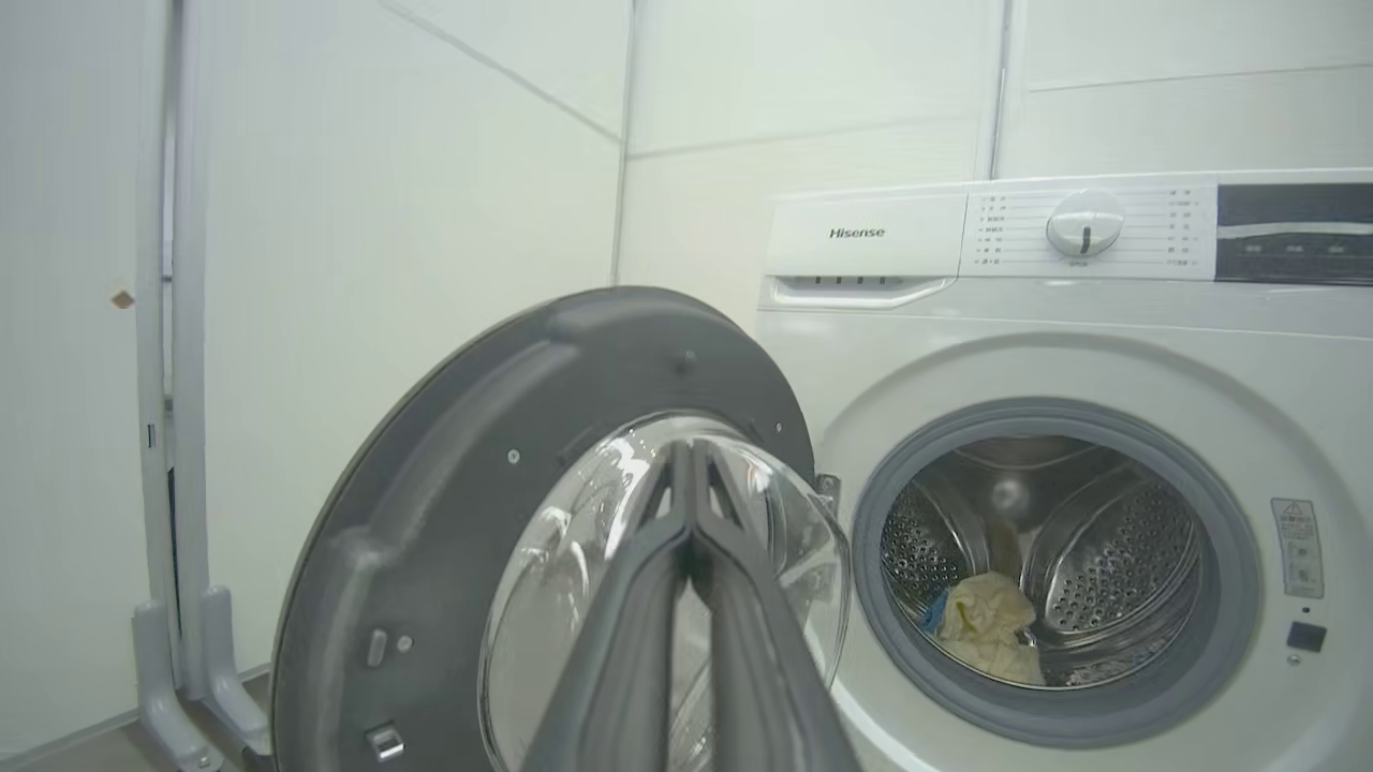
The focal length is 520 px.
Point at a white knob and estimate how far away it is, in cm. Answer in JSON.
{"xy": [1089, 212], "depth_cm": 40.1}
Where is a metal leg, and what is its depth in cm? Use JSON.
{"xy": [168, 719], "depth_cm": 70.4}
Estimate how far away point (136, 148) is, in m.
0.594
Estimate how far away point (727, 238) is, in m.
1.073
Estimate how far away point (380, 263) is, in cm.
85.1
